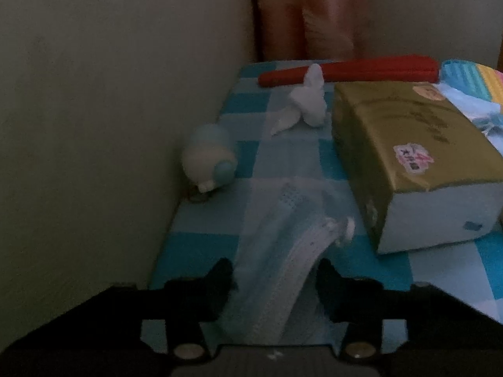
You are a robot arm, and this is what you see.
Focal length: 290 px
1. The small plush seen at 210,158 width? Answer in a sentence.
From the image, the width of the small plush seen at 210,158 is estimated at 4 cm.
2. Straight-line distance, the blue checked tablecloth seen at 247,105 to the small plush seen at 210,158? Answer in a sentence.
The real-world distance between the blue checked tablecloth seen at 247,105 and the small plush seen at 210,158 is approximately 15 cm.
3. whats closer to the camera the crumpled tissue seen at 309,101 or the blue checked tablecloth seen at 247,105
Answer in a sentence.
In the depth comparison of the crumpled tissue seen at 309,101 and the blue checked tablecloth seen at 247,105, the closer one is the crumpled tissue.
